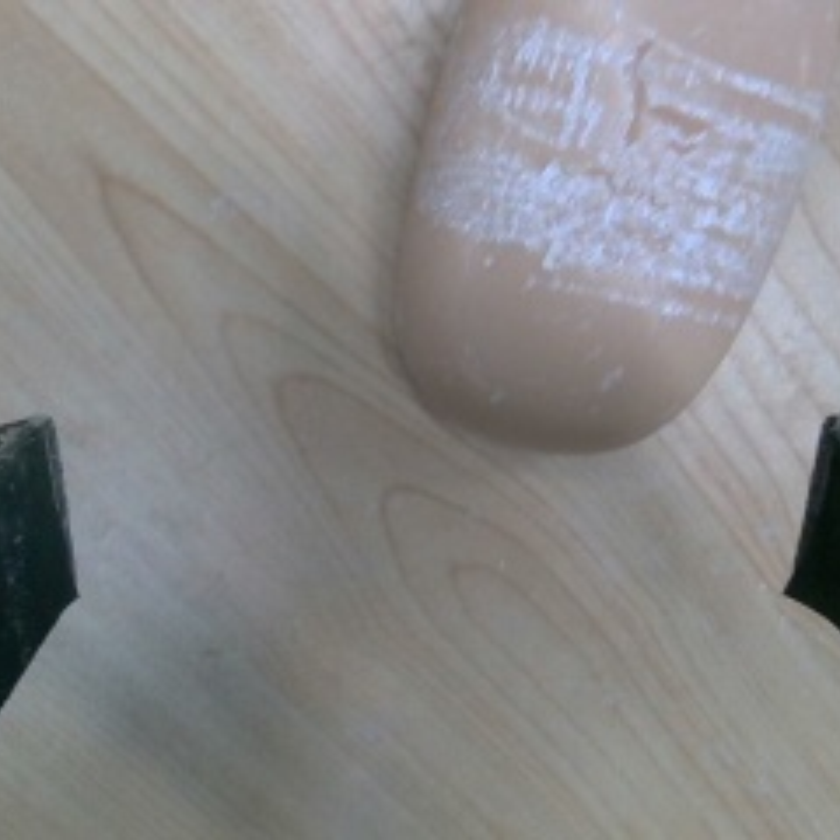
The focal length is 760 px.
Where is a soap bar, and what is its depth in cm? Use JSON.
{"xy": [614, 211], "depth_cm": 10.5}
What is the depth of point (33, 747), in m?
0.162
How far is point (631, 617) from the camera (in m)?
0.152
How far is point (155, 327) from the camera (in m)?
0.138
